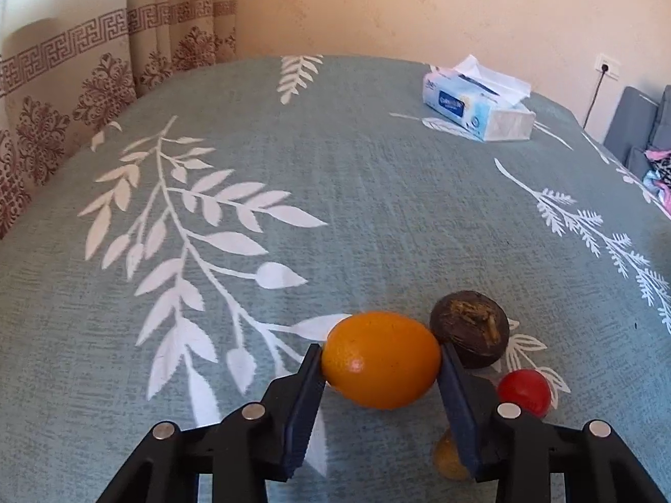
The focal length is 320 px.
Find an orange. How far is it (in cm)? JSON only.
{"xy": [379, 358], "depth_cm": 10.1}
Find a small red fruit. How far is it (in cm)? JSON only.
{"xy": [524, 388], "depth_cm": 12.0}
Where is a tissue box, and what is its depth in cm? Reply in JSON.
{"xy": [462, 98], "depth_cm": 31.4}
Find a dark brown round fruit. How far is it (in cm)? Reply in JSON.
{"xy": [467, 320], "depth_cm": 13.8}
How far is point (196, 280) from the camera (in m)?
0.156
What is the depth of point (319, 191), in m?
0.220
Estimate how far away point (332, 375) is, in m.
0.105
